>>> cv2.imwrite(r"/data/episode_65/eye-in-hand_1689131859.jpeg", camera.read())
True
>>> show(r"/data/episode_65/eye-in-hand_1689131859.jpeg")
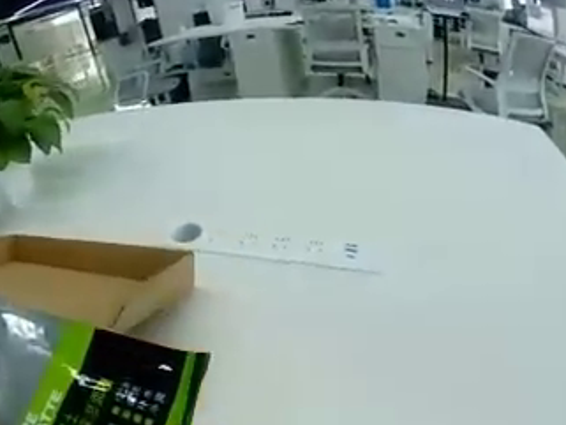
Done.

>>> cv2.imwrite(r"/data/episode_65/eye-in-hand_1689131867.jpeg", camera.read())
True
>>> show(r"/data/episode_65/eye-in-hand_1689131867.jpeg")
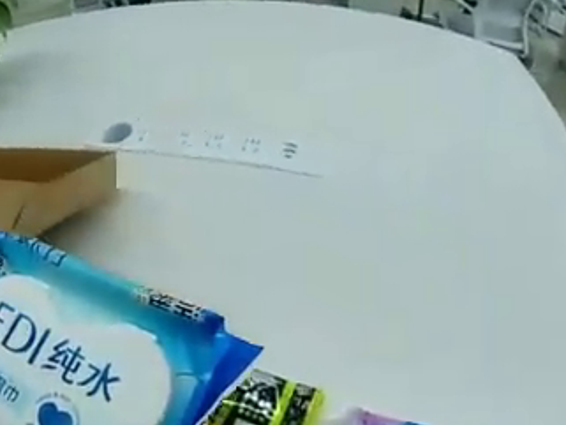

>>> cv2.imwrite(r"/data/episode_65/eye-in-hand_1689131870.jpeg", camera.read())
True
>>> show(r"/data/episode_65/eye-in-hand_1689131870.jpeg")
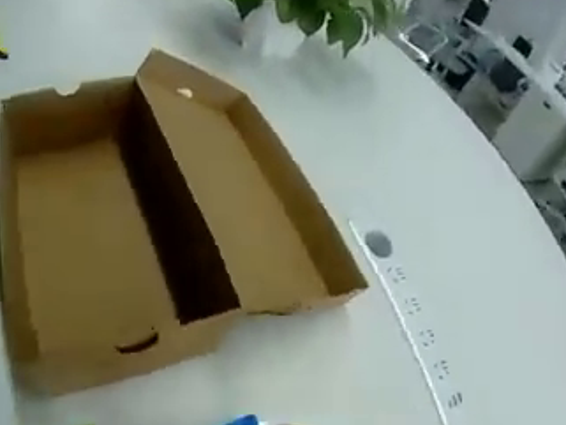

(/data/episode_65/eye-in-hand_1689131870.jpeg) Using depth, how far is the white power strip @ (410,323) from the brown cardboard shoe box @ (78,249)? 37.1 centimetres
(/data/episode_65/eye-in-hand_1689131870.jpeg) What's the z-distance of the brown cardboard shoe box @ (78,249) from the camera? 31.7 centimetres
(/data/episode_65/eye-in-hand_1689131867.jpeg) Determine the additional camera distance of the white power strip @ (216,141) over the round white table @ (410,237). 8.0 centimetres
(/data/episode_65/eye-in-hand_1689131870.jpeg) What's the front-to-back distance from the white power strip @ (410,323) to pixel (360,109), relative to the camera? 26.7 centimetres
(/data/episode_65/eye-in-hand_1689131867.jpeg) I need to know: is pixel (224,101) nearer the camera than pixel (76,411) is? no
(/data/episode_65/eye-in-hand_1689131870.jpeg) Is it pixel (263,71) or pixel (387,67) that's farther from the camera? pixel (387,67)
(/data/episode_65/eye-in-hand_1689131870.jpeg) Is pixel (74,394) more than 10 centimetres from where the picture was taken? yes
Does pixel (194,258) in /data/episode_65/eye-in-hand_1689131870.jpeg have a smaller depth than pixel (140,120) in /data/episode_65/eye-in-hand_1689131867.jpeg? yes
